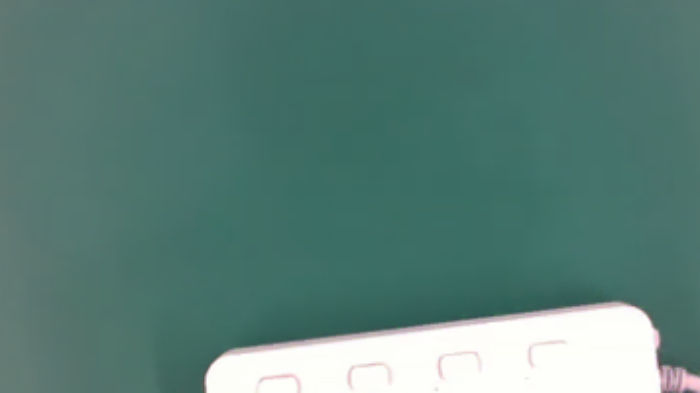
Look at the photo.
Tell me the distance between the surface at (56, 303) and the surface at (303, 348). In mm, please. 128 mm
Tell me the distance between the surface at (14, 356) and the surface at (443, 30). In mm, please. 265 mm
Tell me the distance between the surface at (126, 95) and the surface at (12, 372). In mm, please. 147 mm
